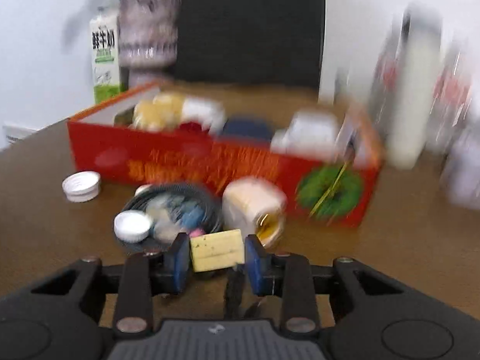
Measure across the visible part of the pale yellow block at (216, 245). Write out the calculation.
True size ≈ 1.7 cm
Edge pixels: (214, 233), (220, 268)
Size in the image = √((220 - 214)² + (268 - 233)²) = 36 px
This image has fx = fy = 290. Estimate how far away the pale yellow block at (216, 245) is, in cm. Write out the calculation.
Distance from the camera = focal length × true size / size in the image = 290 × 1.7 / 36 = 13.7 cm
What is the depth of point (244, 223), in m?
0.213
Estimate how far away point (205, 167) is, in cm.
25.4
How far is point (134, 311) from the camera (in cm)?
6.1
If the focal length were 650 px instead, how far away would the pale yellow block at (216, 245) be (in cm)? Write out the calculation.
Distance from the camera = focal length × true size / size in the image = 650 × 1.7 / 36 = 30.7 cm
